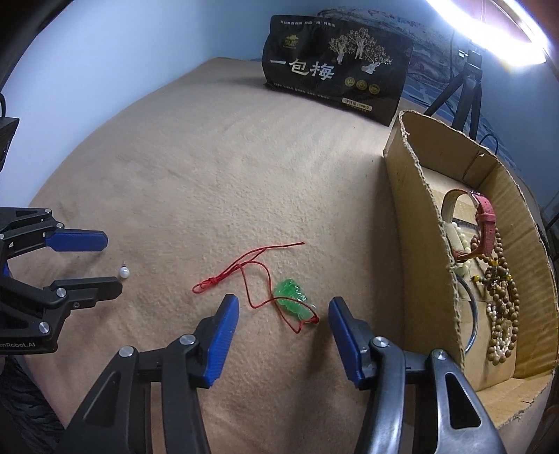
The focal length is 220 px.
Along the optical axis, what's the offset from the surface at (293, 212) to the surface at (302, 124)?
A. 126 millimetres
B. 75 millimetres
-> B
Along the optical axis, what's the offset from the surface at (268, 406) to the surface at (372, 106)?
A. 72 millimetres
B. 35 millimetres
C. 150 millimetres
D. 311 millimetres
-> C
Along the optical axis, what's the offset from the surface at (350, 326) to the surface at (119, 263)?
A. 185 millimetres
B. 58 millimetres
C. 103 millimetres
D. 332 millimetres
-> B
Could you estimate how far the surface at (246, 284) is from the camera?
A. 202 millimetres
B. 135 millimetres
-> B
